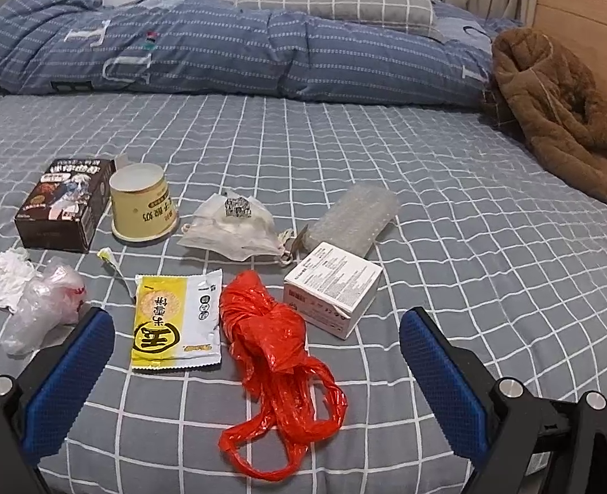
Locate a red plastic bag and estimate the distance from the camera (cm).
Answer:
(275, 358), 22.1 cm

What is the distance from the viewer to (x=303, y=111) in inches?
31.34

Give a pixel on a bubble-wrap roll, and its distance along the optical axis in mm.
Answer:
[358, 214], 409 mm

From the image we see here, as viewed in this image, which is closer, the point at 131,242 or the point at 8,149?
the point at 131,242

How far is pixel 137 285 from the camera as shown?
318 millimetres

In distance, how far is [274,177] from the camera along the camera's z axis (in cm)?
52.4

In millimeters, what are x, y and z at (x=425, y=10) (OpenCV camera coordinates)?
(377, -661, 812)

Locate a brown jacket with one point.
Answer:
[573, 116]

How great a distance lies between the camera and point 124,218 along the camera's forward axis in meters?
0.36

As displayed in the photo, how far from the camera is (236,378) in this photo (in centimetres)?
26.3

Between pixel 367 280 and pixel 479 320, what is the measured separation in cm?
14.7

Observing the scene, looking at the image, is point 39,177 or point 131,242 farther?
point 39,177

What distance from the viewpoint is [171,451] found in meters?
0.21

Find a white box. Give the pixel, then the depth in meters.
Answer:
[332, 289], 0.309 meters

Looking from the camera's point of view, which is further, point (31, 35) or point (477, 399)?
point (31, 35)

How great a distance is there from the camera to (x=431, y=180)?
56.6 centimetres

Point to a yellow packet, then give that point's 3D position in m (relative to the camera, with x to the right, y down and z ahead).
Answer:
(177, 323), at (-0.111, 0.071, 0.299)

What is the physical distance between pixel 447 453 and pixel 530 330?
0.17m

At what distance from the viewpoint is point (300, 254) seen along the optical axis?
0.39 m

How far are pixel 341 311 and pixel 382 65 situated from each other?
739 millimetres

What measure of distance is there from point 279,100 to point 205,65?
20.8 cm

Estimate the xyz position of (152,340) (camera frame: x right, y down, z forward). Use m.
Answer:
(-0.126, 0.083, 0.277)

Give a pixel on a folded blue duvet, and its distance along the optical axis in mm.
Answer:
(223, 47), 735 mm
